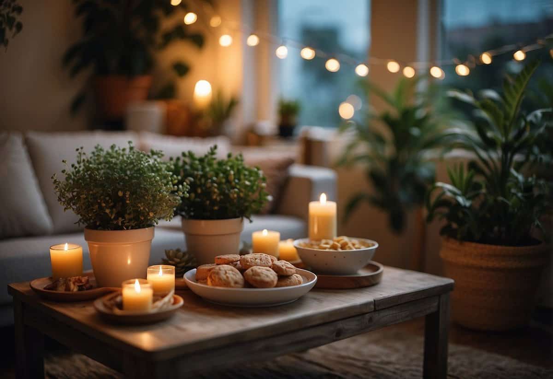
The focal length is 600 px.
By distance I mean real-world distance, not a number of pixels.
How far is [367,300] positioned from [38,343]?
96cm

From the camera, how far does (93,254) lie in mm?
1676

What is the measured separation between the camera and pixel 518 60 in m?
2.59

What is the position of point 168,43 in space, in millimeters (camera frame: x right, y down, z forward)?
(-763, -1035, 4262)

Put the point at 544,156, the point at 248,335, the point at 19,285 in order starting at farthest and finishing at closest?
the point at 544,156 → the point at 19,285 → the point at 248,335

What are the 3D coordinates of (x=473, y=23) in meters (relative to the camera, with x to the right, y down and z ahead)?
(1.09, -0.92, 3.33)

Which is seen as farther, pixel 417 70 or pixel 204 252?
pixel 417 70

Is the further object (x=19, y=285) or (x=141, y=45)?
(x=141, y=45)

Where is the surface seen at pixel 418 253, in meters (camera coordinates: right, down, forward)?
(0.73, 0.33, 3.11)

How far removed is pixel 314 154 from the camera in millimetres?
3420

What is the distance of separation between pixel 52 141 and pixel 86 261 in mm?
760

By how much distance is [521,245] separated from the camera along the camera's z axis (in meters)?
2.56

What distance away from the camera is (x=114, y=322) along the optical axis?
1.41m

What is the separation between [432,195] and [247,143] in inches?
62.9

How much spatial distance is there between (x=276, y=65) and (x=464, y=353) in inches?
99.2

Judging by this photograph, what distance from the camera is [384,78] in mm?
3496

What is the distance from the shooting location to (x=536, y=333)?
8.61ft

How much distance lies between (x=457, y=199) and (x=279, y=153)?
103cm

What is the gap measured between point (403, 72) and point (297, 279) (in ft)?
7.03

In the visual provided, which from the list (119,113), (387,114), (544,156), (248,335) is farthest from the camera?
(119,113)

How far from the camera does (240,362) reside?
54.6 inches

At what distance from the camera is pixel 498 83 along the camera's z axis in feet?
10.8
